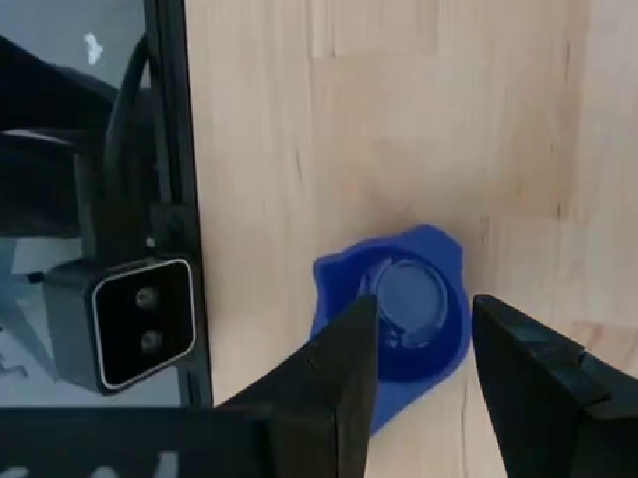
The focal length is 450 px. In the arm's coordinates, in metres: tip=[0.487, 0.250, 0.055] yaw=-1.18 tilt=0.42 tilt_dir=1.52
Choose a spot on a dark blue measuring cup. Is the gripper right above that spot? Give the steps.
Dark blue measuring cup: pixel (401, 267)
Where the gripper would land: (459, 276)
Error right in the image: about -0.024 m
Error up in the image: about -0.003 m
Image right, in the arm's axes = (cos(yaw), sin(yaw)) = (cos(-1.18), sin(-1.18)) = (0.381, -0.925)
Image up, in the arm's axes = (-sin(yaw), cos(yaw)) = (0.925, 0.381)
Move = error right * image right + error up * image up = -0.024 * (0.381, -0.925) + (-0.003) * (0.925, 0.381) = (-0.012, 0.021) m
Goal = tip + move = (0.487, 0.250) + (-0.012, 0.021) = (0.475, 0.271) m
Length of the move = sqrt((-0.012)^2 + 0.021^2) = 0.024 m
Lined up (within 0.02 m)? 0.024 >= 0.02, so no
